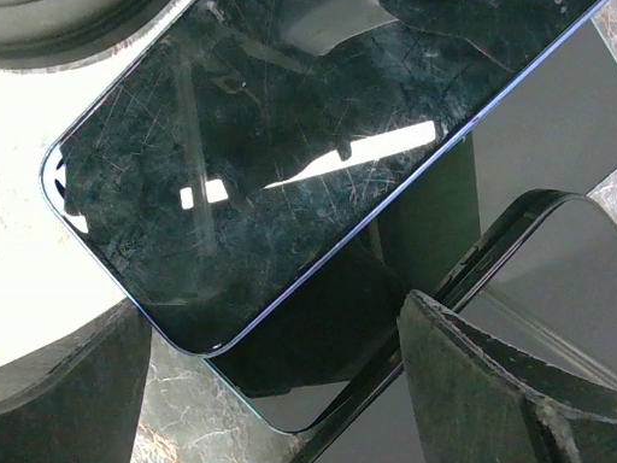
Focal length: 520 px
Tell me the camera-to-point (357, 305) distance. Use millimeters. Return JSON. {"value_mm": 156}
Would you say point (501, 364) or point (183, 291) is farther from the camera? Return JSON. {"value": "point (183, 291)"}
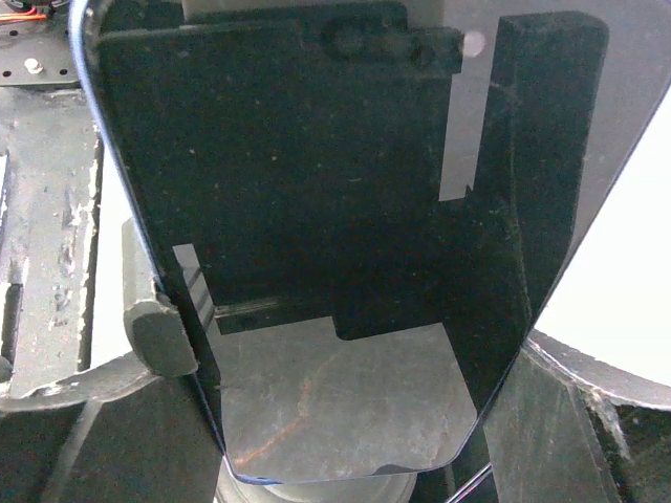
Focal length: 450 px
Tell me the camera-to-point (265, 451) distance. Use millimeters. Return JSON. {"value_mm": 109}
